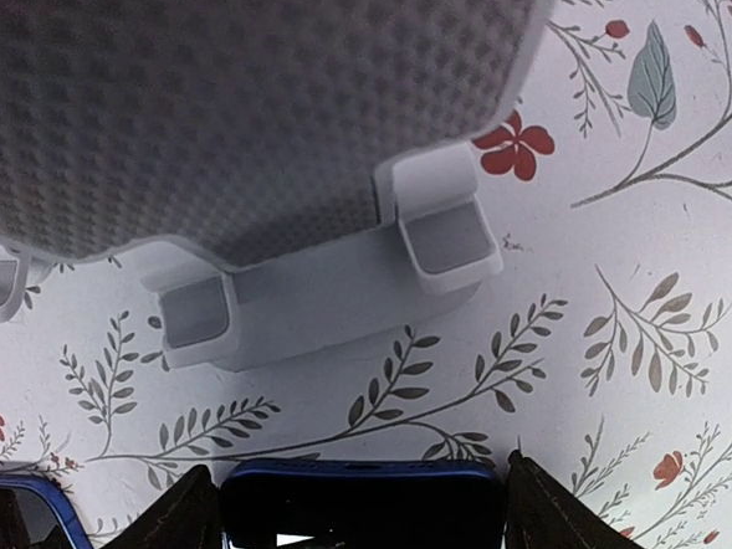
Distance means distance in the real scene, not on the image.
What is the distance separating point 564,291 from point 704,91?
7.6 cm

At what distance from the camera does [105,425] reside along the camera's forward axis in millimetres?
97

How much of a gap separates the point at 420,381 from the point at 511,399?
2.3cm

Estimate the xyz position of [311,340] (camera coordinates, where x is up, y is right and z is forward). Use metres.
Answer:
(-0.014, -0.012, 0.091)

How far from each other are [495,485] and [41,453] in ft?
0.44

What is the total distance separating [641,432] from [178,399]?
0.12 meters

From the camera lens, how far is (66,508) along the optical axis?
0.316 ft

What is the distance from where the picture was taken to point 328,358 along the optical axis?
94mm

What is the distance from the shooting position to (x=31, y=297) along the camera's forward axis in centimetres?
9.5

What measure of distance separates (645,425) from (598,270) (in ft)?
0.15

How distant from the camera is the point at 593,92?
0.09m

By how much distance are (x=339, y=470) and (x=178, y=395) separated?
0.143 feet

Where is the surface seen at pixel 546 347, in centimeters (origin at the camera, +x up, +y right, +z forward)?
(-1.7, 4.2, 9.3)

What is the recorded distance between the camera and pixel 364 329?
3.57 inches

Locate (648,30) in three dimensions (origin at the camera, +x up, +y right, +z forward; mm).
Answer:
(68, 79, 86)

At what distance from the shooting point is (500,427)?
9.4 cm

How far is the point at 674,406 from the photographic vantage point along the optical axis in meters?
0.09

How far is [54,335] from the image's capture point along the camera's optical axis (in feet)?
0.31
